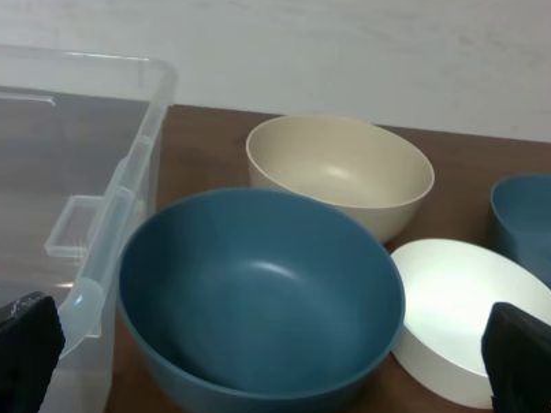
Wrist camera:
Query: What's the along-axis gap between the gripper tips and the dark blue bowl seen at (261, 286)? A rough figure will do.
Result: Only counting the approach direction, the dark blue bowl seen at (261, 286) is forward of the fingertip plane by 8 inches.
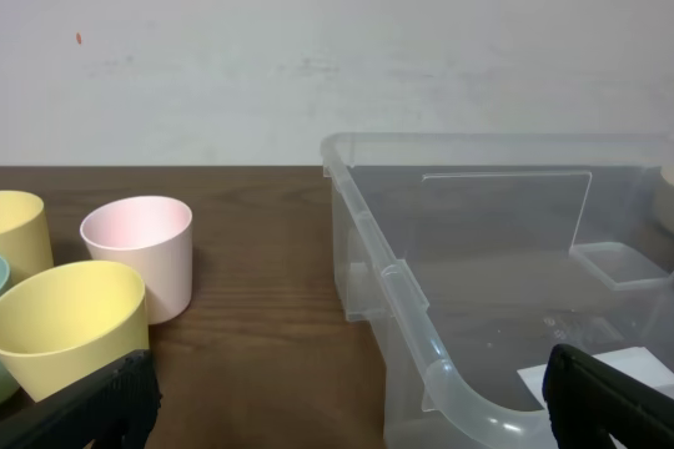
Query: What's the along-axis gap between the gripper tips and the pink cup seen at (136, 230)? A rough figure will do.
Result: Only counting the approach direction, the pink cup seen at (136, 230) is forward of the fingertip plane by 9 inches.
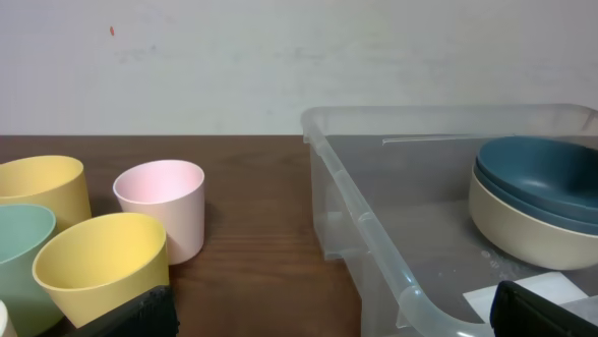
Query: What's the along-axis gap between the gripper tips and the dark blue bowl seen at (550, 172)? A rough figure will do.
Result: Only counting the approach direction, the dark blue bowl seen at (550, 172) is forward of the fingertip plane by 12 inches.
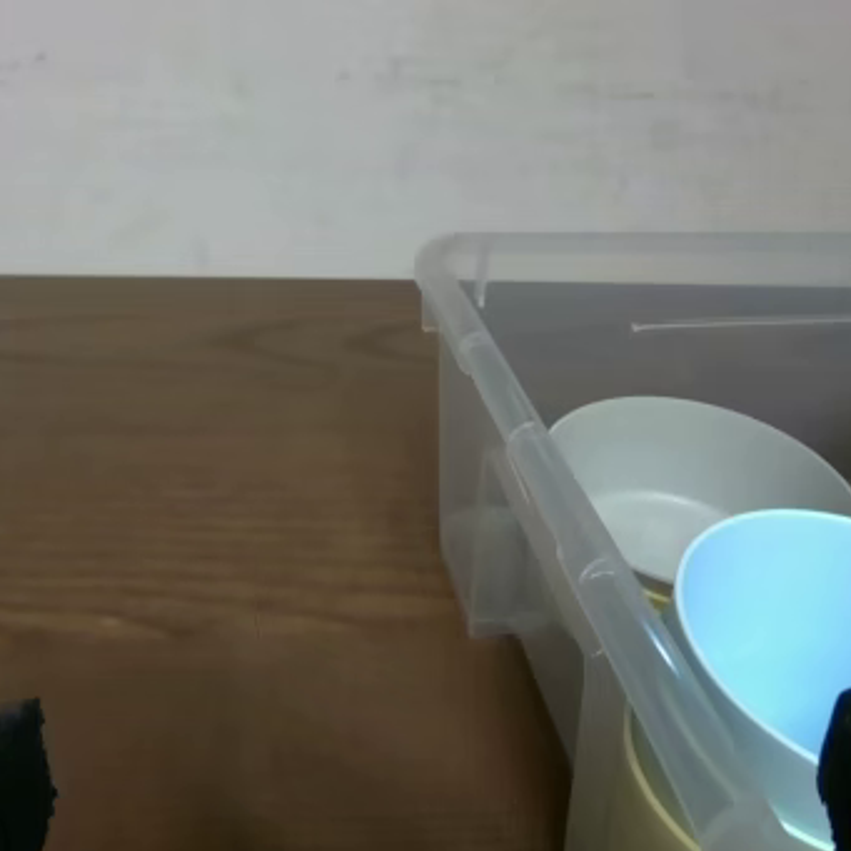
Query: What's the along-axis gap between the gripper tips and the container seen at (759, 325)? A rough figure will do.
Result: Only counting the approach direction, the container seen at (759, 325) is forward of the fingertip plane by 11 inches.
